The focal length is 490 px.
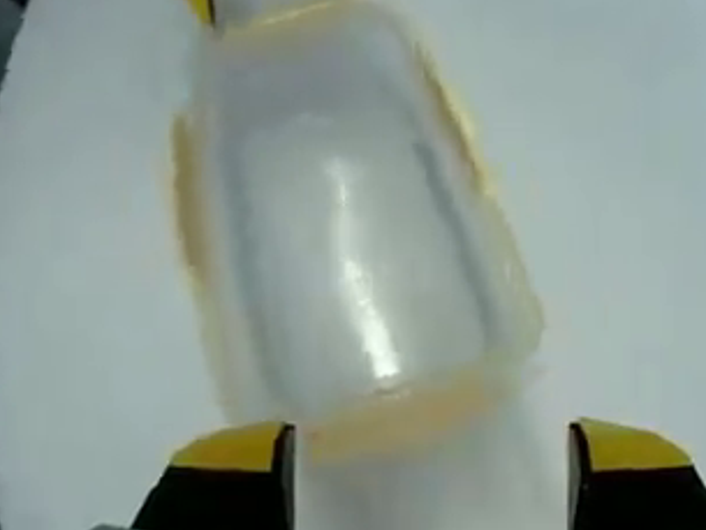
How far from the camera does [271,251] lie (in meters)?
0.25

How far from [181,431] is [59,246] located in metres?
0.14

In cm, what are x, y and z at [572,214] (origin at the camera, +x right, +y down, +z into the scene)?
(11.3, -2.4, 23.4)

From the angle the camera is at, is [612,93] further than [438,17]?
No

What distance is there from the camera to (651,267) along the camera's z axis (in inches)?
8.59

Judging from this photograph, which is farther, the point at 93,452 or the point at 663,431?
the point at 93,452

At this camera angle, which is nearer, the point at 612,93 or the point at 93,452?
the point at 93,452

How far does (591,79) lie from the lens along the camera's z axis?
261 millimetres

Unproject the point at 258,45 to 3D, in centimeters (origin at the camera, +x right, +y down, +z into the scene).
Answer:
(-6.7, -14.4, 30.0)

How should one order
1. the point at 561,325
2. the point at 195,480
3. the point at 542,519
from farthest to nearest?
the point at 561,325, the point at 542,519, the point at 195,480

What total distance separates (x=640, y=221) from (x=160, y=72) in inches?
12.45

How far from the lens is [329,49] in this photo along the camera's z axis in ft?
0.95

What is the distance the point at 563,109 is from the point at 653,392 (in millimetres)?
167

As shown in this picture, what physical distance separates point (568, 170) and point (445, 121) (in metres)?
0.07

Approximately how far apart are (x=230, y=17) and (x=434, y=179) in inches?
7.79

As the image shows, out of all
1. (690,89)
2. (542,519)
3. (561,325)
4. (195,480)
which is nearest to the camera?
(195,480)

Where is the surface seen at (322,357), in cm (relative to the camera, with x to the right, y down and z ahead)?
(-1.4, 4.3, 22.6)

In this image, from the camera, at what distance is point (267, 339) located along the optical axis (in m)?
0.23

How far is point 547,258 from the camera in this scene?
0.749ft

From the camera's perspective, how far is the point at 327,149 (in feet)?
0.87

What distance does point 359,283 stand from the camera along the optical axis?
23.6 centimetres

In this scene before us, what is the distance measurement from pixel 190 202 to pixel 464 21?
207 millimetres

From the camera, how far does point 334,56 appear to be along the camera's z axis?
28.9 centimetres
